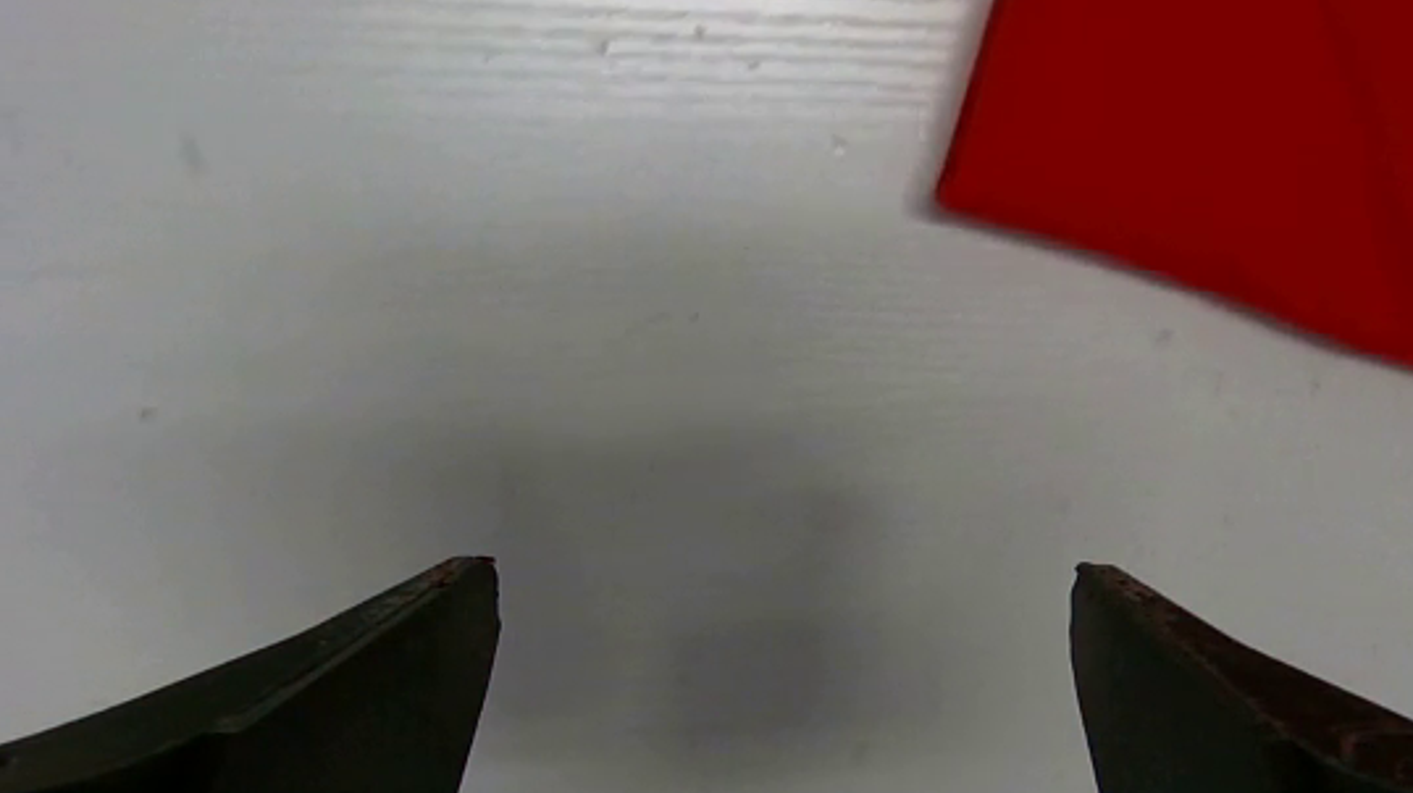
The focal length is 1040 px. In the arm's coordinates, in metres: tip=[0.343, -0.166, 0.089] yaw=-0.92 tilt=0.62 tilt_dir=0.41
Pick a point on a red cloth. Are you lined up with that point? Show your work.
Red cloth: at (1340, 80)
Where the gripper would land, going straight down: (731, 448)
Gap right in the picture ≈ 0.124 m
Gap up in the picture ≈ 0.075 m
Picture right, in the arm's axes = (cos(yaw), sin(yaw)) = (cos(-0.92), sin(-0.92)) = (0.606, -0.796)
Picture up, in the arm's axes = (-sin(yaw), cos(yaw)) = (0.796, 0.606)
Move = gap right × picture right + gap up × picture up = 0.124 × (0.606, -0.796) + 0.075 × (0.796, 0.606) = (0.135, -0.053) m
Goal = tip + move = (0.343, -0.166) + (0.135, -0.053) = (0.478, -0.219) m
Length of the move = √(0.135² + (-0.053)²) = 0.145 m
Lined up (within 0.02 m)? 0.145 ≥ 0.02, so no
